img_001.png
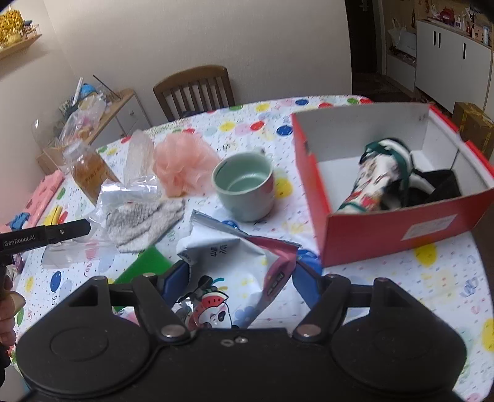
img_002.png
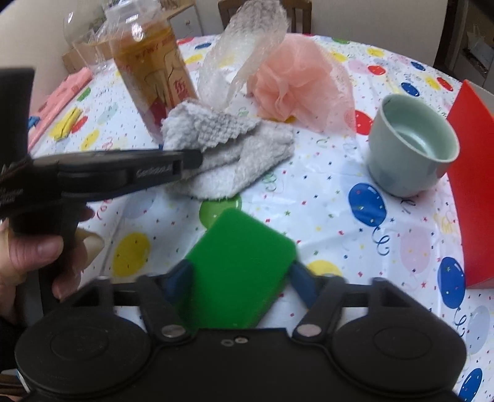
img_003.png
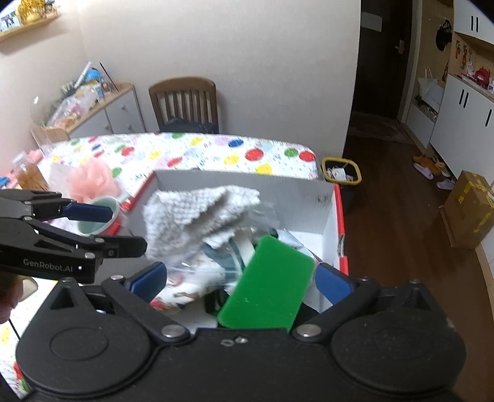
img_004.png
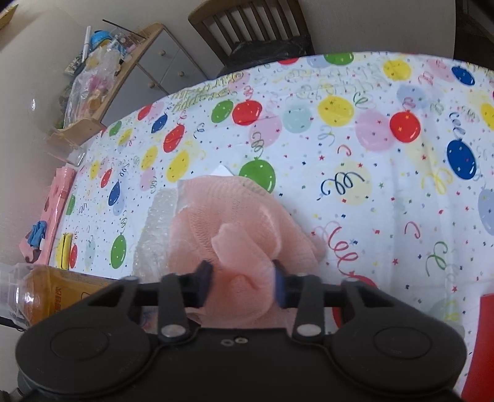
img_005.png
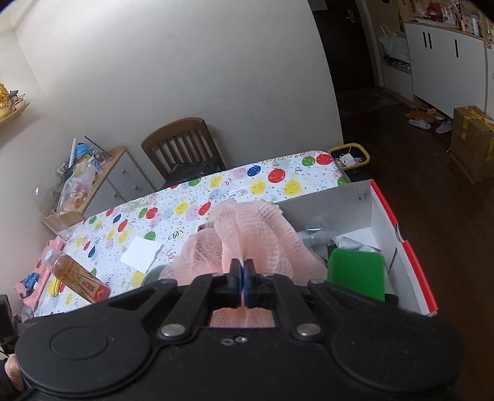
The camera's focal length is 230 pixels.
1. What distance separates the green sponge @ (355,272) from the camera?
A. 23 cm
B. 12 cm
A.
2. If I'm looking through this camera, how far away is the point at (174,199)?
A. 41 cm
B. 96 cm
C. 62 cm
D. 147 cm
C.
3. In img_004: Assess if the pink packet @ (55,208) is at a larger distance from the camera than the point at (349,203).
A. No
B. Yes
B.
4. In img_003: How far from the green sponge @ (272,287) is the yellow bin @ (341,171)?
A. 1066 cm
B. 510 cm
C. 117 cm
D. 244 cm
C.
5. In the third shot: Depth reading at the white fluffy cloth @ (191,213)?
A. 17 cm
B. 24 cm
B.
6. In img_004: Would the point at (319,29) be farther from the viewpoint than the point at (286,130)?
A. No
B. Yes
B.
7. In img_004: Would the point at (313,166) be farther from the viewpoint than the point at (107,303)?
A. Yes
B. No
A.
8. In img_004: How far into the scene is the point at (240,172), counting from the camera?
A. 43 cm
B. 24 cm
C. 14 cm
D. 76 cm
B.
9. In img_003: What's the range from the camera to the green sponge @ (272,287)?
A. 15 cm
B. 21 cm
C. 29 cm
B.
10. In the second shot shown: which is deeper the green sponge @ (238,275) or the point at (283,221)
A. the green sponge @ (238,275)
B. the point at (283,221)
B.
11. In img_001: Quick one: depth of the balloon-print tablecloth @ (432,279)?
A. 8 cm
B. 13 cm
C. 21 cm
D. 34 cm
C.
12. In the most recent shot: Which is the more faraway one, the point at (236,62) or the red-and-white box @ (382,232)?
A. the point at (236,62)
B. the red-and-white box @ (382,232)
A.
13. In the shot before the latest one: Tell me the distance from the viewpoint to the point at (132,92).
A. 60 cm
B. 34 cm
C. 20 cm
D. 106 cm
A.
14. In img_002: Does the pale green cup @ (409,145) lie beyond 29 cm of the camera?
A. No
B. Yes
A.
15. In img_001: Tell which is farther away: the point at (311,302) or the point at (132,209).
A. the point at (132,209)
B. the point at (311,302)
A.
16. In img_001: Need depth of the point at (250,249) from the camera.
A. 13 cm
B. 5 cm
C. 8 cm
A.
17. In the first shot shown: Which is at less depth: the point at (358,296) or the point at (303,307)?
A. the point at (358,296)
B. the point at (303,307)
A.
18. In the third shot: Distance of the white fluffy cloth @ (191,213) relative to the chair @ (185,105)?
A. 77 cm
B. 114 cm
B.
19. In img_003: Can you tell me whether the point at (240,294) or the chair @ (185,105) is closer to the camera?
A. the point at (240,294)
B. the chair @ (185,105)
A.
